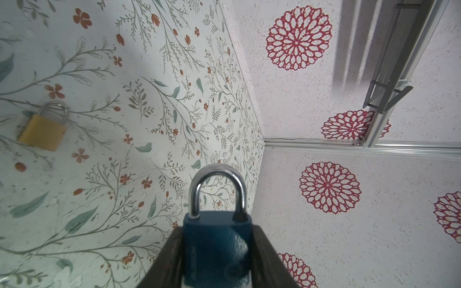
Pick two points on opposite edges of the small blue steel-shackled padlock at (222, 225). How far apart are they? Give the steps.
True span ≈ 3.6 cm
Edge pixels: (183, 225), (251, 225)
Span in the image = 251 - 183 = 68 px
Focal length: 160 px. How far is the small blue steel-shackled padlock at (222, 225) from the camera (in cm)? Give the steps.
Distance = focal length · true span / span in the image = 160 · 3.6 / 68 = 8.5 cm
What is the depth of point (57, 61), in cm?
15.6
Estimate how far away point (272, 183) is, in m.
0.764
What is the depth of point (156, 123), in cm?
25.6
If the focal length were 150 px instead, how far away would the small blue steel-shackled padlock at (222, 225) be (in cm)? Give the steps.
Distance = focal length · true span / span in the image = 150 · 3.6 / 68 = 7.9 cm
